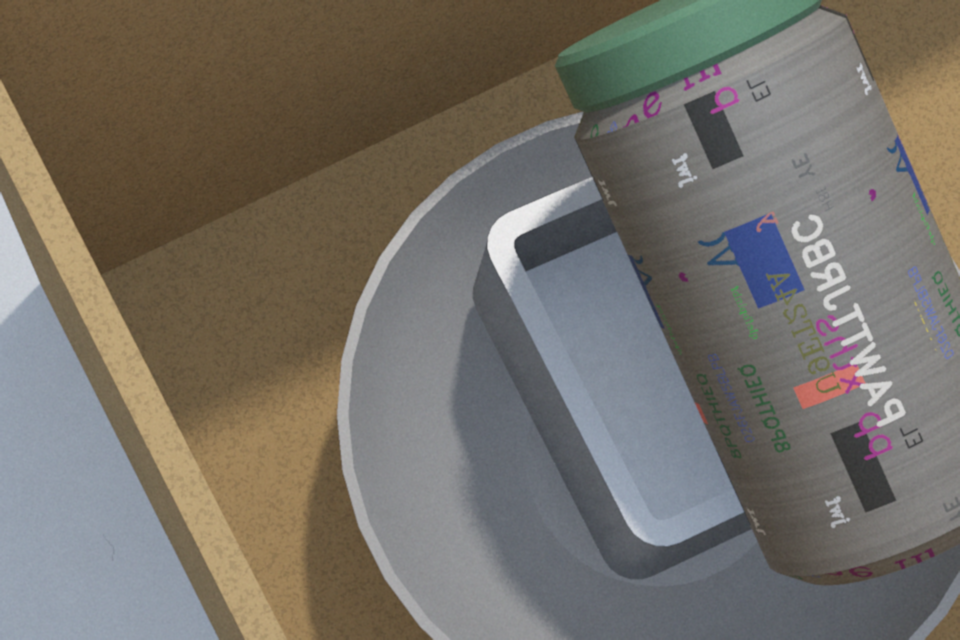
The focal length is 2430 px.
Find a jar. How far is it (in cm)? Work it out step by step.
Position in the image: (785, 271)
Opposite edges: (664, 336), (934, 219)
Span in pixels = sqrt((934 - 664)^2 + (336 - 219)^2) = 294 px
Physical span ≈ 7.1 cm
Distance from the camera = focal length * physical span / span in pixels = 2430 * 7.1 / 294 = 58.7 cm
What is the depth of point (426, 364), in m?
0.70
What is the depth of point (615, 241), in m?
0.70
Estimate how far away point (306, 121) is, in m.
0.71
